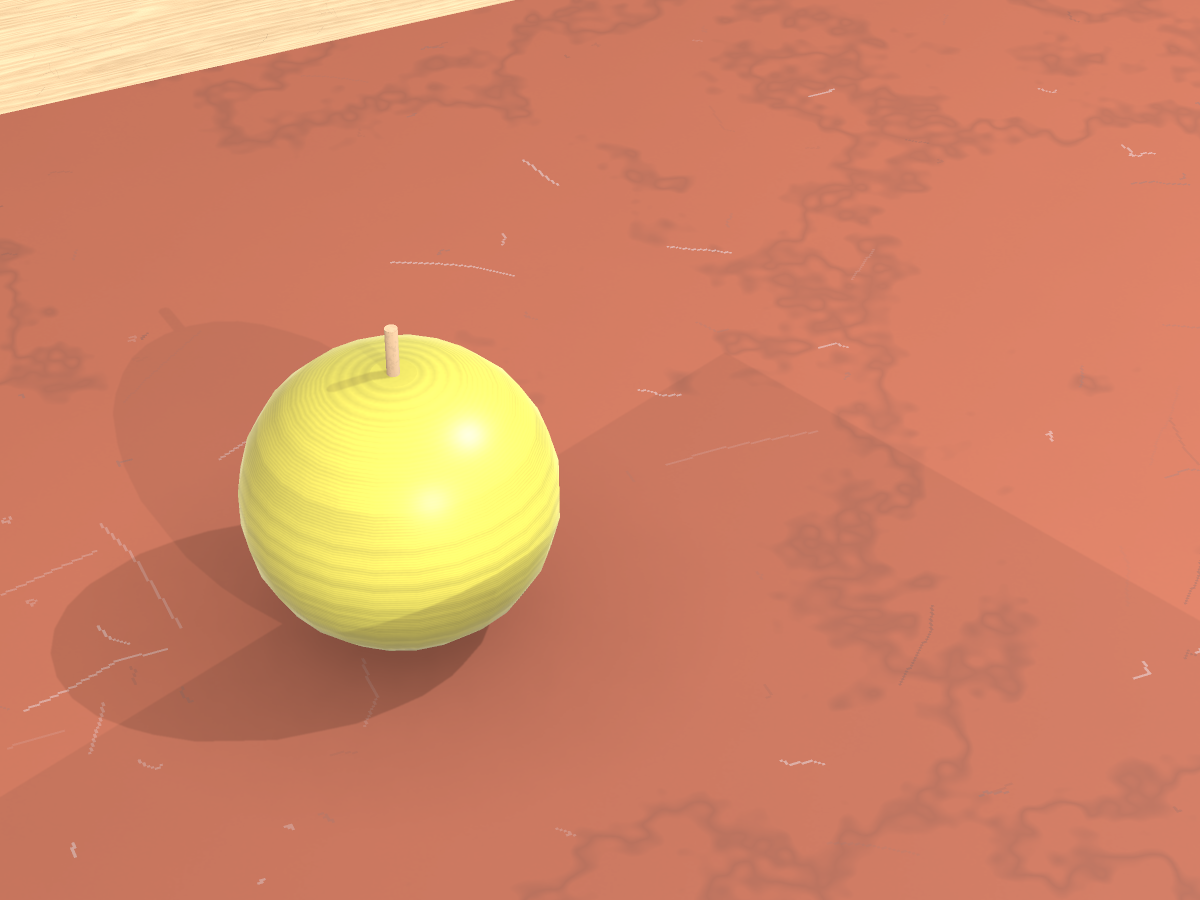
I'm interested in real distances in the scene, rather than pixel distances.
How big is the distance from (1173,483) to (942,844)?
11.7 cm

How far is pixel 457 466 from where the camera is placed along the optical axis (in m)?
0.62

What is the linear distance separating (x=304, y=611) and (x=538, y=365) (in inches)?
4.40

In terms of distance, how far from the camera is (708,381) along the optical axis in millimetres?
721

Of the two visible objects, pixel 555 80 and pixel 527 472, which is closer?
pixel 527 472

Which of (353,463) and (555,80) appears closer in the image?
(353,463)

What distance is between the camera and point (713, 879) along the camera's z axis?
60.4 cm

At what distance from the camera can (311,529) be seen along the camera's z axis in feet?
2.04

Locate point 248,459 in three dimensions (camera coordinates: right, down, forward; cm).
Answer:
(-6.5, 0.2, 63.5)

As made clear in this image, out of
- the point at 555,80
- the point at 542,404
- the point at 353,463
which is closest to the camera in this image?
the point at 353,463

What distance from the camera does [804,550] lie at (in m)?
0.68

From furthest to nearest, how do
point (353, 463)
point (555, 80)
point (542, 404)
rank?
1. point (555, 80)
2. point (542, 404)
3. point (353, 463)

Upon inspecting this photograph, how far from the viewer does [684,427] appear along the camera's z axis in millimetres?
708

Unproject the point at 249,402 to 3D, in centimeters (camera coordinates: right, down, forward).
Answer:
(-7.4, -1.0, 71.6)

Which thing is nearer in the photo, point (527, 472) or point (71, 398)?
point (527, 472)

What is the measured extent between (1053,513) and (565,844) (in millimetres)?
135

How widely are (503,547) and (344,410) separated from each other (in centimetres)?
3.8

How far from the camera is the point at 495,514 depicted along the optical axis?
623mm

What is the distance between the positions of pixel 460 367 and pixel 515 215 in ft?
0.47

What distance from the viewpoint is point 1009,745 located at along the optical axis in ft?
2.07

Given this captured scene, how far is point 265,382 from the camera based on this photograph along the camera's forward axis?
2.368 feet

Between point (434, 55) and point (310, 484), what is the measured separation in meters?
0.23

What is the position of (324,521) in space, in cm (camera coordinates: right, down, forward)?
(-5.0, 1.3, 61.9)
